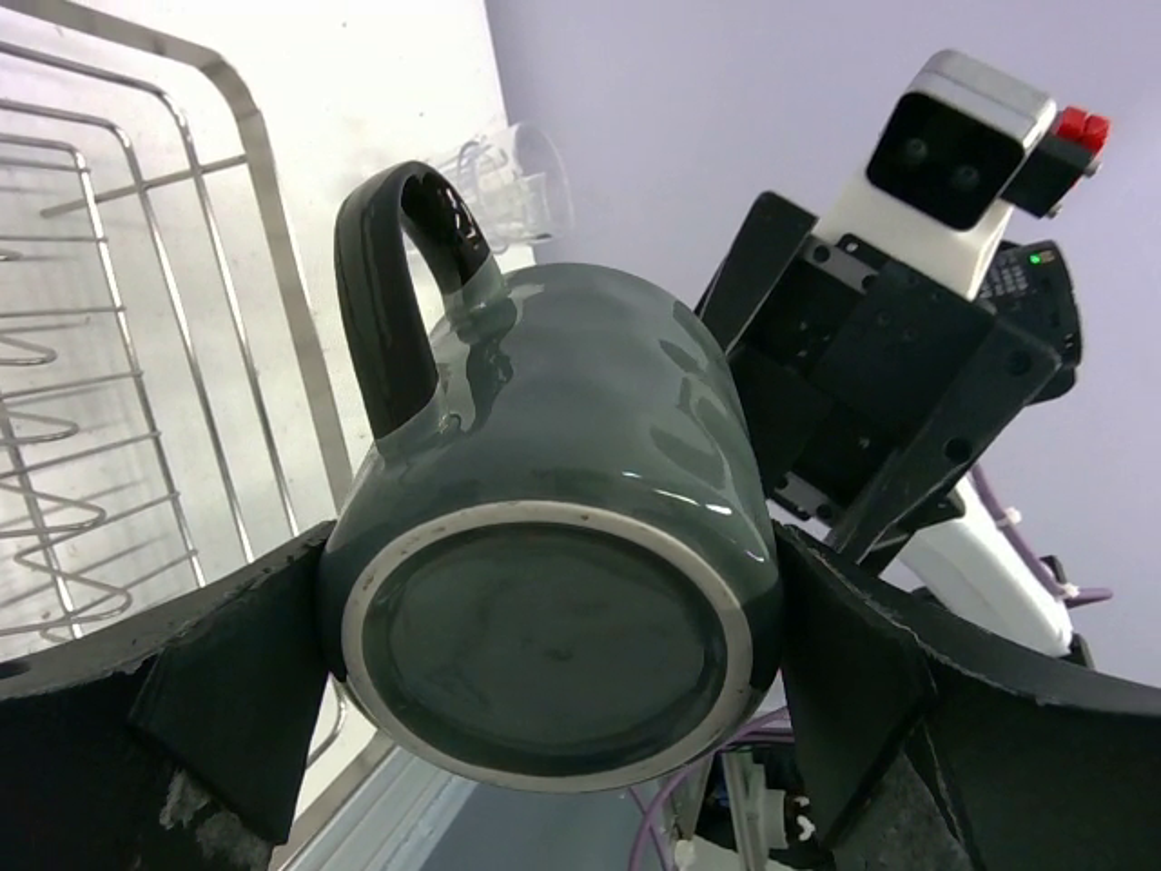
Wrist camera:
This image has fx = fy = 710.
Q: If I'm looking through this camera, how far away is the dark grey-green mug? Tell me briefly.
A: The range from the camera to the dark grey-green mug is 0.115 m.
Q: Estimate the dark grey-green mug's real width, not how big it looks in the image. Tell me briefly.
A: Width-wise, the dark grey-green mug comes in at 0.069 m.
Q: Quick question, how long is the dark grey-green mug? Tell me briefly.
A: The true length of the dark grey-green mug, not its pixel size, is 0.111 m.
